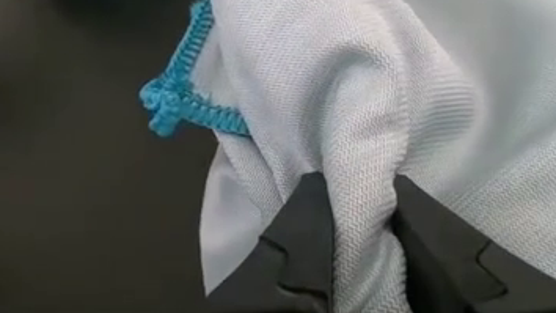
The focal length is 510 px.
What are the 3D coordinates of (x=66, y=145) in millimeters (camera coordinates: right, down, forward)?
(-171, -10, 425)

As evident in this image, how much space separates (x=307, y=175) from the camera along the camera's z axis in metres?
0.11

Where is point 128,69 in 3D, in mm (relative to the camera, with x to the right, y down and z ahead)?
(-129, -75, 442)

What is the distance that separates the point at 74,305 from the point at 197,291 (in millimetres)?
89

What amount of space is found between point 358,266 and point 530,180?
0.05m

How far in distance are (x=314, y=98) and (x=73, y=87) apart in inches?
15.38

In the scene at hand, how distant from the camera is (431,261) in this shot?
0.244 ft

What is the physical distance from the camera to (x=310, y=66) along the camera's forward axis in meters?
0.10

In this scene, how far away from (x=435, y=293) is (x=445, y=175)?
41 millimetres

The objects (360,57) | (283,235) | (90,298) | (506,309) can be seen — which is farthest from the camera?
(90,298)

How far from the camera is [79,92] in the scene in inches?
17.40

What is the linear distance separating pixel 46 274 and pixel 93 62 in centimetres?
17.9

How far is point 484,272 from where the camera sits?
0.07m

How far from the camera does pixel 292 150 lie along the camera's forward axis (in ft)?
0.34

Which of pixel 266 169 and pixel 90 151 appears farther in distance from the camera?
pixel 90 151

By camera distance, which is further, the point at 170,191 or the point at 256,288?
the point at 170,191

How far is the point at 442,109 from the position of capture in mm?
110

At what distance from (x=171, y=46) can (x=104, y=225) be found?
160 millimetres

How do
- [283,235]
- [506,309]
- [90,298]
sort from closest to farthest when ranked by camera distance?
[506,309] → [283,235] → [90,298]

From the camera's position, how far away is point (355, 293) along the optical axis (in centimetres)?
8.0

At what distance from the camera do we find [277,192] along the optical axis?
0.11 metres

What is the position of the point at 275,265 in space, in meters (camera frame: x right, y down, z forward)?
(0.000, 0.014, 0.069)

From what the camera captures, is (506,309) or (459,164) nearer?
(506,309)
